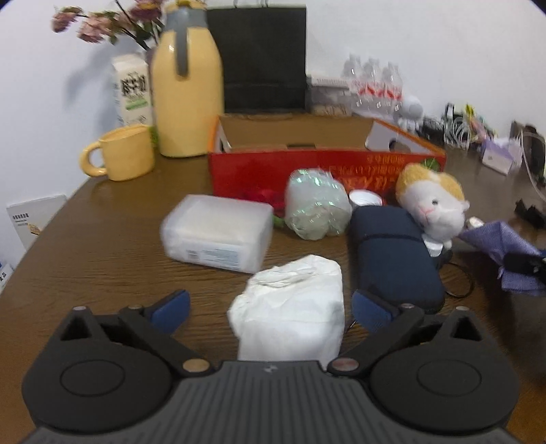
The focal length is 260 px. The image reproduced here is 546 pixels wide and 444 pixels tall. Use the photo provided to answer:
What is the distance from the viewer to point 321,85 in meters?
0.491

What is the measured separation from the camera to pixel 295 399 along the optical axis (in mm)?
47

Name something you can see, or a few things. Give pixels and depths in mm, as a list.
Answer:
- yellow mug [119,157]: 351 mm
- dark blue pouch [392,253]: 188 mm
- frosted plastic container [215,232]: 196 mm
- crumpled white cloth [293,307]: 132 mm
- wooden table [102,260]: 218 mm
- open red cardboard box [250,170]: 265 mm

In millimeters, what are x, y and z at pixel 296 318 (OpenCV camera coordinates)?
(13, 47, 127)

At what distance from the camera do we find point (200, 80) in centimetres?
37.7

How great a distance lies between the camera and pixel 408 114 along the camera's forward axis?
2.082 feet

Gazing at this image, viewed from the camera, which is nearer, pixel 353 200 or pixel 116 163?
pixel 353 200

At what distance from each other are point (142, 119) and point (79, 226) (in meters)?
0.315

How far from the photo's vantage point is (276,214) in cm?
25.8

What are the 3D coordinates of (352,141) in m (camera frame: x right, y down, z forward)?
(0.170, -0.182, 0.495)

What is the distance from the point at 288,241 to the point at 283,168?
0.081 metres

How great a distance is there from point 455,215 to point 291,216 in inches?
6.44

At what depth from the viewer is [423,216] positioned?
21.4 cm

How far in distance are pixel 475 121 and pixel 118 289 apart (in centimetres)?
109.2

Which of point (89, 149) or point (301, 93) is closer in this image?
point (89, 149)

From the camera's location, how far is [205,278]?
205mm

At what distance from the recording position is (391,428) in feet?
0.115

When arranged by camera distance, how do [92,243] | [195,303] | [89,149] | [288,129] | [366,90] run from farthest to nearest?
[366,90]
[288,129]
[89,149]
[92,243]
[195,303]
